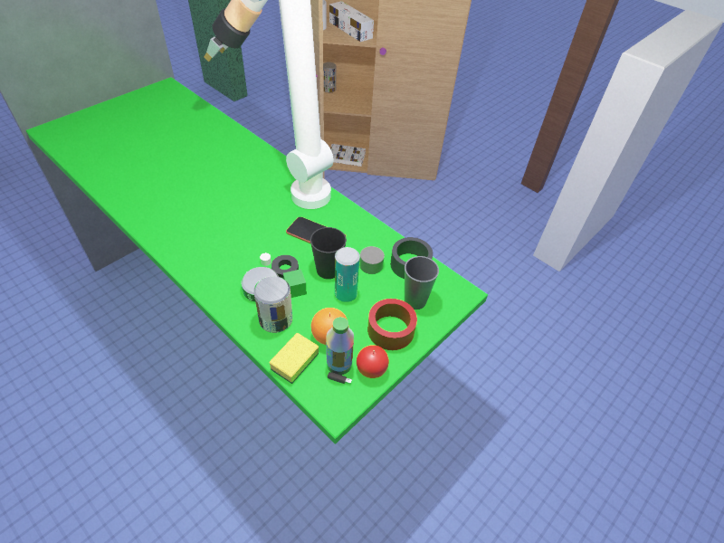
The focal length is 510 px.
Q: i need the depth for the can located at <273, 304>
Give it in centimetres. Leave out the unit.
A: 101.6
Q: i need the depth for the cup located at <327, 243>
Give it in centimetres. Leave out the unit.
A: 120.0
Q: i need the depth for the spot at <269, 294>
Give it in centimetres. Leave out the unit.
A: 102.5
Q: i need the depth for the spot at <424, 271>
Give it in centimetres. Leave out the unit.
A: 113.7
Q: i need the depth for the spot at <229, 13>
Give it in centimetres. Leave out the unit.
A: 124.8
Q: i need the depth for the spot at <433, 281>
Give it in centimetres. Leave out the unit.
A: 107.5
Q: does the spot at <335, 233> sit further than 200 cm away from the lens
A: nope
Q: How far into the scene is the spot at <309, 189>, counting from the camera, in centimetres? Leave out the unit.
A: 133.7
